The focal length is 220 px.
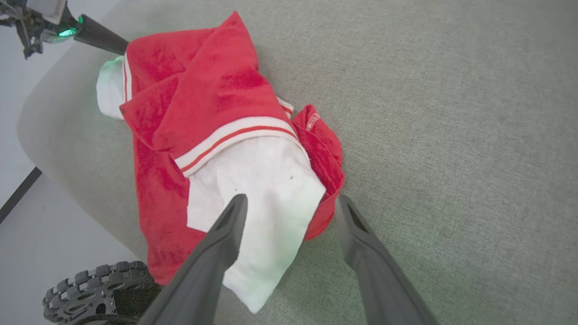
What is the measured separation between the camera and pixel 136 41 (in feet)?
0.792

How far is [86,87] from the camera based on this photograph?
1.082ft

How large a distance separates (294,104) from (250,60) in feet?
0.188

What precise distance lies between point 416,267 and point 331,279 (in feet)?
0.192

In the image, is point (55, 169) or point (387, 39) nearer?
point (387, 39)

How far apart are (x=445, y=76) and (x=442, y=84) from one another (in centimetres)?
1.1

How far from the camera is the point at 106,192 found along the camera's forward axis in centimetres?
24.9

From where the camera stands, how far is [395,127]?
182mm

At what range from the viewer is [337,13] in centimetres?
25.5

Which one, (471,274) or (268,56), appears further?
(268,56)

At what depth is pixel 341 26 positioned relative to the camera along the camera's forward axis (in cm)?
24.3

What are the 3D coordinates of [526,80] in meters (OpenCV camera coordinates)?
(0.201, -0.069, 0.177)

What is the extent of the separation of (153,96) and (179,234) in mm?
124

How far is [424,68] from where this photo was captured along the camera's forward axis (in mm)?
198

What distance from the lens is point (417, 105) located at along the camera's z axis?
0.185 m

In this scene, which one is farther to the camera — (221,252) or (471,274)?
(471,274)

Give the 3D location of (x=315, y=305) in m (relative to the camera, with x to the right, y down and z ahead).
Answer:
(0.020, 0.103, 0.158)

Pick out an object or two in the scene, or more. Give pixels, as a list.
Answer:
- black treaded wheel [90, 289]
